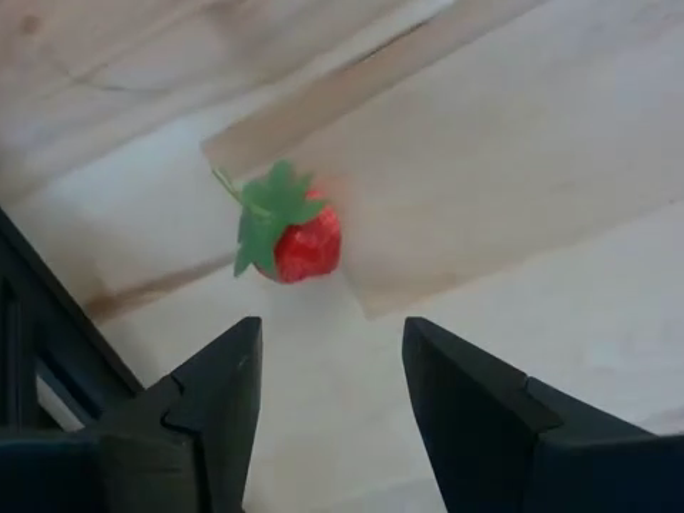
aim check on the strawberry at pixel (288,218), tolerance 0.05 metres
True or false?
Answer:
true
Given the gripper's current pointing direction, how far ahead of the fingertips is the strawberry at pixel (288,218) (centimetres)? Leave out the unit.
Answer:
5.3
